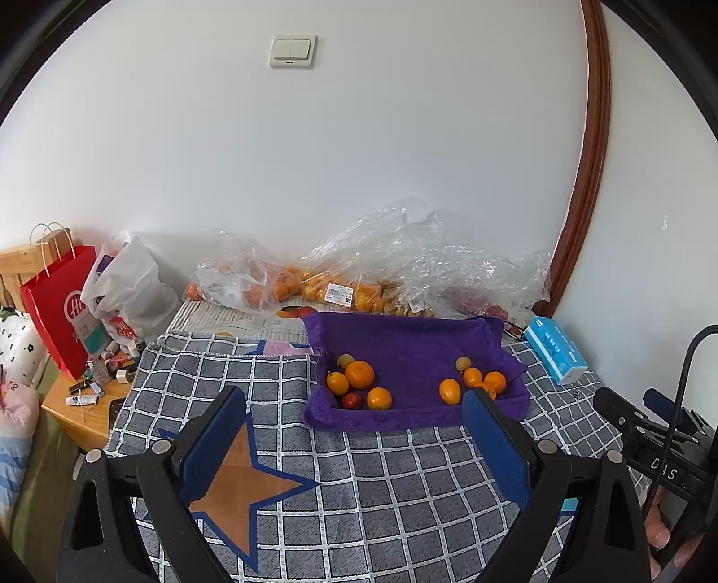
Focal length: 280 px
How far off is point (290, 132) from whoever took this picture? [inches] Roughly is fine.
18
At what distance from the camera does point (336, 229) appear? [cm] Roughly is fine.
58
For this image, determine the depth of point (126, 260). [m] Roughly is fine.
0.39
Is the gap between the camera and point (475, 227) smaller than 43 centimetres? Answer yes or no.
no
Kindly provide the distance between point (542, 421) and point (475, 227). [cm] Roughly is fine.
46
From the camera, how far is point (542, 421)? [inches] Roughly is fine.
14
